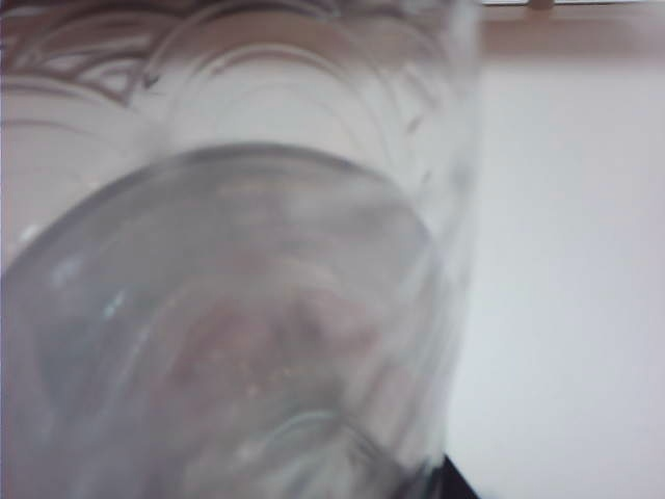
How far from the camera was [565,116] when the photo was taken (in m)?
0.326

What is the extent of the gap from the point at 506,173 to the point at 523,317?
10.6cm

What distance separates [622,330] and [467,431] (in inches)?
3.51

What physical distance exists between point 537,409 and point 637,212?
0.450 feet

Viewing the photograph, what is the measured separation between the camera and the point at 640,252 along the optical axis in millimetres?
244

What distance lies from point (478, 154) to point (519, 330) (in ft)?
0.432

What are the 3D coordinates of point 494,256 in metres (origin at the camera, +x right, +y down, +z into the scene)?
(0.082, 0.004, 0.250)

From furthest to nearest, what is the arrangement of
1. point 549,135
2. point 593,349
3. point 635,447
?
point 549,135
point 593,349
point 635,447

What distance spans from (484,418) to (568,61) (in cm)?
30.5

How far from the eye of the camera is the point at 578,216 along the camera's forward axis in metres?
0.264

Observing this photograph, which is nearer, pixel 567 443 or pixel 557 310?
pixel 567 443

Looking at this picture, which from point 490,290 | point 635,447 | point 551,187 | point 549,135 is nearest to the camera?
point 635,447

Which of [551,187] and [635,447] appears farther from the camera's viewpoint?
[551,187]

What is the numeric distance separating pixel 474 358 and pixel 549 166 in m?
0.146

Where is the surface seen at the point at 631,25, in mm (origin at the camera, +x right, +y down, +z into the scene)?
(251, -191, 405)

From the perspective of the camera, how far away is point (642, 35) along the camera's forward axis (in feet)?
1.284

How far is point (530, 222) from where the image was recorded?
26.4 cm

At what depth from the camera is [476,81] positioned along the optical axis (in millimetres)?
365

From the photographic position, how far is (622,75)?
354 millimetres

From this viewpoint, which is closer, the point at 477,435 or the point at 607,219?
the point at 477,435

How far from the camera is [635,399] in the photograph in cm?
19.4

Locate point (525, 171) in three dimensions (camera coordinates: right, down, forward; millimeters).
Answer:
(115, -47, 292)

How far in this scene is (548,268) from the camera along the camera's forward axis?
0.793 feet
